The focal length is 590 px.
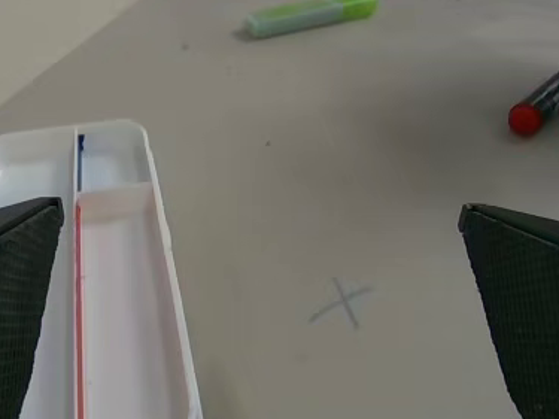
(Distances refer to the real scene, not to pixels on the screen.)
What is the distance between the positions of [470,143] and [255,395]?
0.633ft

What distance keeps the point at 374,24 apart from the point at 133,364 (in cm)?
33.0

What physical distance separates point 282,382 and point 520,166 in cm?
18.3

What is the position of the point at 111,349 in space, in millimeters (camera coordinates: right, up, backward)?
(-60, -50, -206)

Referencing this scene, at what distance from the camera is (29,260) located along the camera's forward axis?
0.273ft

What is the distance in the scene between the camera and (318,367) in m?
0.21

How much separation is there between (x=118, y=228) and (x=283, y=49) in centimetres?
20.5

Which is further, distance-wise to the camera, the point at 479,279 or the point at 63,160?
the point at 63,160

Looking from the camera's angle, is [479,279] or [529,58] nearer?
[479,279]

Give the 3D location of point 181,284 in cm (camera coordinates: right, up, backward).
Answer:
(-3.9, -2.9, -23.0)

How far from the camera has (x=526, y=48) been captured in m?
0.42

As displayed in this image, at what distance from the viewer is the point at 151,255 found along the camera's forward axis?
0.24 m

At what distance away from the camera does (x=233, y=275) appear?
236mm

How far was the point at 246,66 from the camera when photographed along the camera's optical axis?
0.38 m

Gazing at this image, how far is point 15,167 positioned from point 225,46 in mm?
182

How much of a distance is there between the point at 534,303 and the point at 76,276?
185 millimetres

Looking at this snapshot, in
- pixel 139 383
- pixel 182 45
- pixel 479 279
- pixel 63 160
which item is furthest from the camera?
pixel 182 45

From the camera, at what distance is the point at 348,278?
242mm

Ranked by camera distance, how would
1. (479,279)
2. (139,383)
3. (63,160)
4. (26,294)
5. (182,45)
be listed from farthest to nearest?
(182,45) → (63,160) → (139,383) → (479,279) → (26,294)

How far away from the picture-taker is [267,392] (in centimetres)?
19.9

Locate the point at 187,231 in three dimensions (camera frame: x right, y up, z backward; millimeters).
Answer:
(-40, -10, -252)

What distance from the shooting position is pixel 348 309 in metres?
0.23

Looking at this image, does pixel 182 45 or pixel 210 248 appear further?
pixel 182 45
